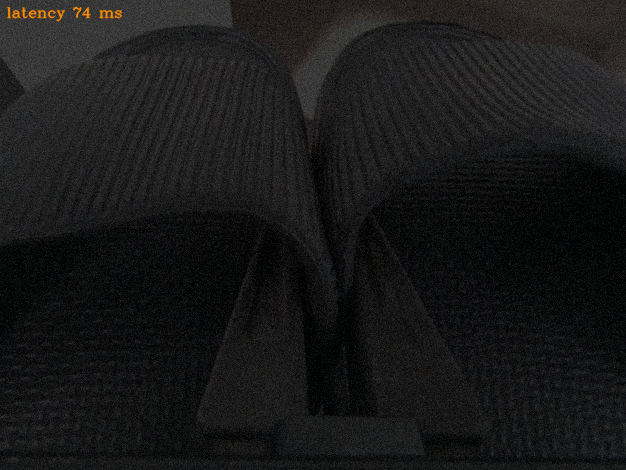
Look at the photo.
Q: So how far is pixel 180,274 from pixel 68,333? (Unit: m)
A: 0.030
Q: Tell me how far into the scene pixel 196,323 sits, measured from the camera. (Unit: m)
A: 0.104
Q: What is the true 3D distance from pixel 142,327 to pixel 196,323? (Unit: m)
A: 0.014
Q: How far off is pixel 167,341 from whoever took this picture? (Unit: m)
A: 0.102
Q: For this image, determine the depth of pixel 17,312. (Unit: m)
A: 0.099
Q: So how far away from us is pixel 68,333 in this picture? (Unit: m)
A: 0.100
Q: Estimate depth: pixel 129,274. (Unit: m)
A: 0.109
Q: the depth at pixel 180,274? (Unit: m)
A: 0.110
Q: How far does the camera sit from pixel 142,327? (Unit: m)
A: 0.105
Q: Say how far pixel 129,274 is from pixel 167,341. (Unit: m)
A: 0.021
